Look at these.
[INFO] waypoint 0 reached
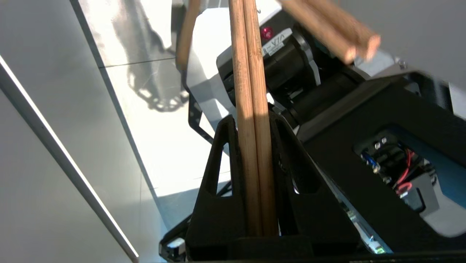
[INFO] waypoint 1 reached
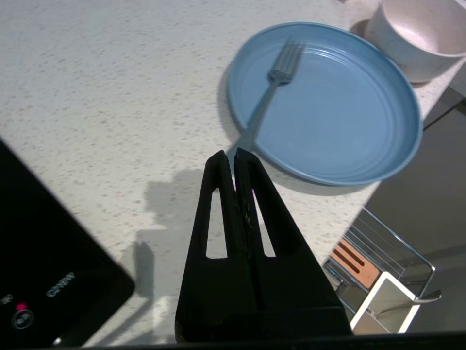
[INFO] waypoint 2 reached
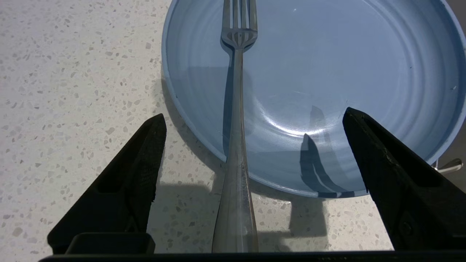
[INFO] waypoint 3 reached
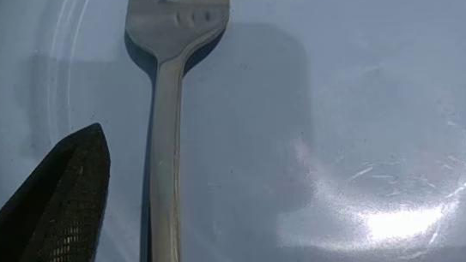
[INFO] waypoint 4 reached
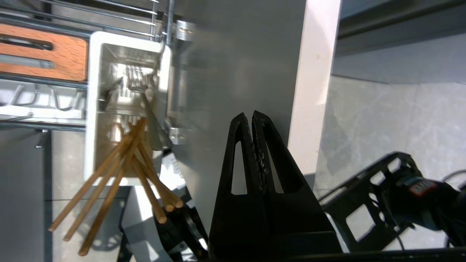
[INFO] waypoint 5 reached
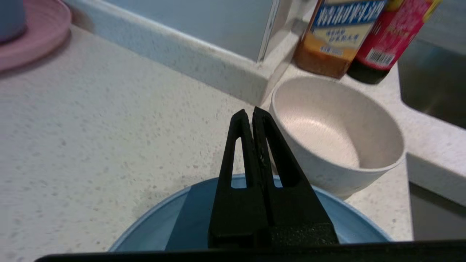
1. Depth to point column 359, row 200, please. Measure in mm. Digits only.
204
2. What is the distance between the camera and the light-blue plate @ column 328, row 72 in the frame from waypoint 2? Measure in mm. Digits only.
170
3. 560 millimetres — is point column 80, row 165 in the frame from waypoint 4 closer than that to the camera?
No.
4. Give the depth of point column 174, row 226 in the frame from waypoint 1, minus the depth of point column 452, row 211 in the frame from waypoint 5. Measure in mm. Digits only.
-39
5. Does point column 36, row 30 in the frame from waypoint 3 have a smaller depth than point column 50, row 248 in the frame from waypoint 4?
Yes.
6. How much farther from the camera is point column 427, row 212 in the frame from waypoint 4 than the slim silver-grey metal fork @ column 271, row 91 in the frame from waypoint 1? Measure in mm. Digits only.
49
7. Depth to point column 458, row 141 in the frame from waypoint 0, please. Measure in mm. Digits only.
222
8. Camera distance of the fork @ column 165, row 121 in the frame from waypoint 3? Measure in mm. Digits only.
137
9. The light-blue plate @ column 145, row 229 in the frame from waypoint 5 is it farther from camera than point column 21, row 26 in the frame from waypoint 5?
No.
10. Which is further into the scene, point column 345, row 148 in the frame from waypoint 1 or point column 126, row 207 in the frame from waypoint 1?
point column 345, row 148 in the frame from waypoint 1
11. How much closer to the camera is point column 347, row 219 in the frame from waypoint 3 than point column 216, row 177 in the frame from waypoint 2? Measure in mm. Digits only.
22
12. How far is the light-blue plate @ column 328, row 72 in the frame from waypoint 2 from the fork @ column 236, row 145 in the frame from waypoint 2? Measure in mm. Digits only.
95
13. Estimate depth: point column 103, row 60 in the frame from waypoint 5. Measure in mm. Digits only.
286
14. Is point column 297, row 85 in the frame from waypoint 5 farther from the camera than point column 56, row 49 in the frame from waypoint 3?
Yes.
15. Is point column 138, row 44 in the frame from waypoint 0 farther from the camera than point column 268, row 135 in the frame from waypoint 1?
Yes.
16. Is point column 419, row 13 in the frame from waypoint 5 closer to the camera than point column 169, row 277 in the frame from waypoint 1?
No.
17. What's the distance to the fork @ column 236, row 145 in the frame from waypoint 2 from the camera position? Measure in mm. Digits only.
127
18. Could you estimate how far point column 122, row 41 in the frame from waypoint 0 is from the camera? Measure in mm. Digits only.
682
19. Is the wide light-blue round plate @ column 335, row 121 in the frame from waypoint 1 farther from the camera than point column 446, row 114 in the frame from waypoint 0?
Yes.
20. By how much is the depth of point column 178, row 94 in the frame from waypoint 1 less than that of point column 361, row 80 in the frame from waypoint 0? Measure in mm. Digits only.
59
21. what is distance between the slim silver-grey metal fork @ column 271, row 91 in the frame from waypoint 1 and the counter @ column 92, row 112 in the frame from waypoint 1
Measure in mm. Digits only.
179
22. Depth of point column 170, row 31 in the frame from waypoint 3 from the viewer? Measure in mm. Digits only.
145
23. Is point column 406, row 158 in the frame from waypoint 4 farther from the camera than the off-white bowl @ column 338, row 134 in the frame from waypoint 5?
Yes.
